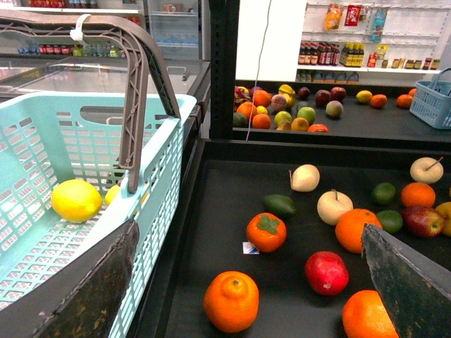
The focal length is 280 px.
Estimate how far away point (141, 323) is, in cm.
40.3
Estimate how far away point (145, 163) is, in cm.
23.3
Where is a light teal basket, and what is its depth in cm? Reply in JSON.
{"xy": [42, 141], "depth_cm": 46.7}
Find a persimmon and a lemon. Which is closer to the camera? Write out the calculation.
Persimmon: at (266, 232), depth ≈ 60.1 cm
Lemon: at (75, 200), depth ≈ 43.5 cm
Depths: 43.5 < 60.1
Closer: lemon
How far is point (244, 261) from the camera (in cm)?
59.6
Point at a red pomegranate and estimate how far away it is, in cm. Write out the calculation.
Location: (326, 272)
Edge pixels: (308, 282), (344, 264)
Span in pixels = √((344 - 308)² + (282 - 264)²) = 40 px
Real span ≈ 7.5 cm
Depth = focal length × real span / span in pixels = 280 × 7.5 / 40 = 52.5 cm
